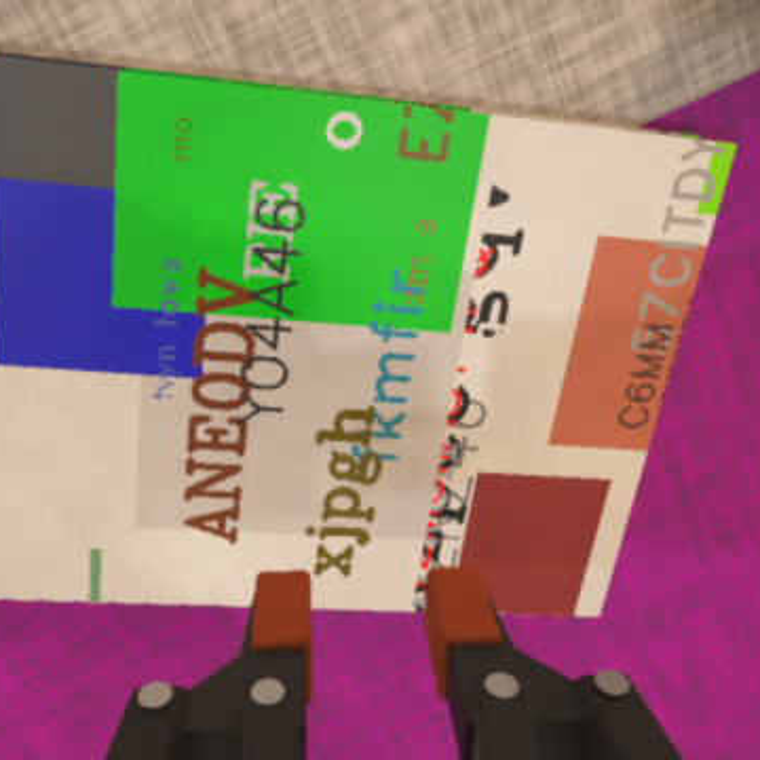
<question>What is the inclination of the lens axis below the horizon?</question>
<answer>65°</answer>
